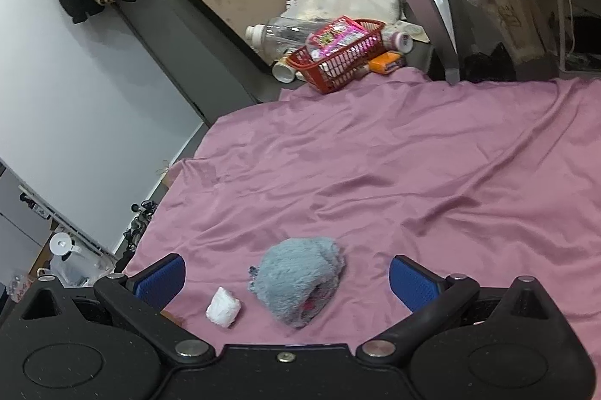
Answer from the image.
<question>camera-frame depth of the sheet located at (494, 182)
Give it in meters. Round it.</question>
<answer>0.30 metres.</answer>
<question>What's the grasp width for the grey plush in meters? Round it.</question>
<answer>0.10 metres.</answer>
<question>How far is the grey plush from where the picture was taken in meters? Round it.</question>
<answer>0.29 metres.</answer>
